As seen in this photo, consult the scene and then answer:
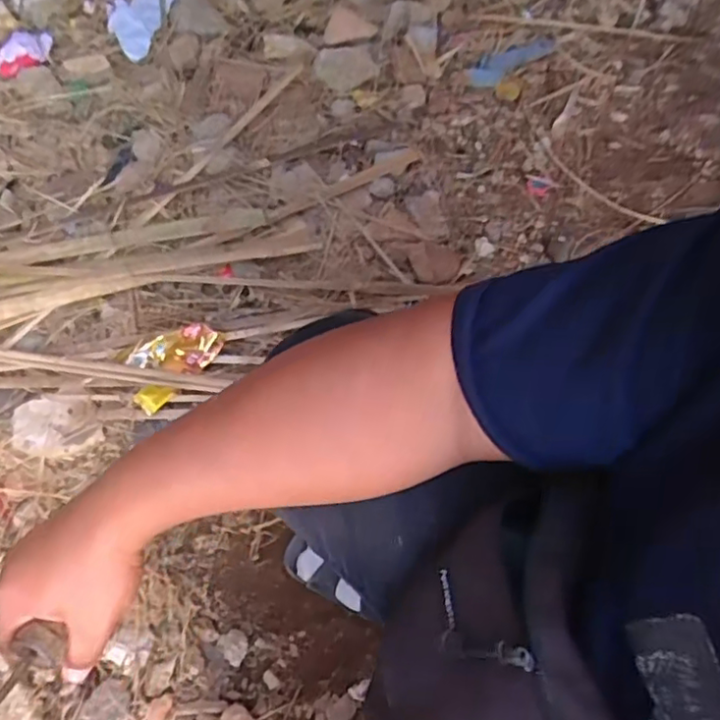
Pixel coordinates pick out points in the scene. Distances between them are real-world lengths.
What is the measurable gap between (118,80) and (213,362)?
541mm

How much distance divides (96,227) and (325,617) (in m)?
0.65

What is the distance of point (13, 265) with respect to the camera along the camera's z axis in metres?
0.88

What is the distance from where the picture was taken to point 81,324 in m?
0.89

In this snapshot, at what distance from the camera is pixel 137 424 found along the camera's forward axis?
2.683 feet

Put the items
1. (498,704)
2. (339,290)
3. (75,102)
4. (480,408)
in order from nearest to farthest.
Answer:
(498,704) → (480,408) → (339,290) → (75,102)

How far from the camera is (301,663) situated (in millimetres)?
736

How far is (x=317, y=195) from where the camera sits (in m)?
0.96

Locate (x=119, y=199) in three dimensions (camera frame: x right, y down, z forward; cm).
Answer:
(-36.5, -24.2, 94.8)

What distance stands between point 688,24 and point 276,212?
0.87 metres

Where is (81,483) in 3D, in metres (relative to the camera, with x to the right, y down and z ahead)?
(-0.368, 0.163, 0.808)

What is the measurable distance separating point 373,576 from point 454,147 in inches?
31.69

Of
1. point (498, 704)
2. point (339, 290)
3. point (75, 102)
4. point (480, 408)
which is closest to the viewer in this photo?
point (498, 704)

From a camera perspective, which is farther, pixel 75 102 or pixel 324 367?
pixel 75 102

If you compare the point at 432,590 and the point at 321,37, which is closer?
the point at 432,590

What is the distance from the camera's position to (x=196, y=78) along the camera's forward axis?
107.9 cm

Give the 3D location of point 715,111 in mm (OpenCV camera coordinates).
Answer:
(598, -418, 1102)

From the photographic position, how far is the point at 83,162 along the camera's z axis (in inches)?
39.83

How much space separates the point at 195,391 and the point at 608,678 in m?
0.65

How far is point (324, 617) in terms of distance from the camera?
76.2cm

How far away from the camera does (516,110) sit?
1.08 meters

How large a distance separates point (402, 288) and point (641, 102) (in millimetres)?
576

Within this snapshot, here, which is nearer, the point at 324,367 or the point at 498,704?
the point at 498,704
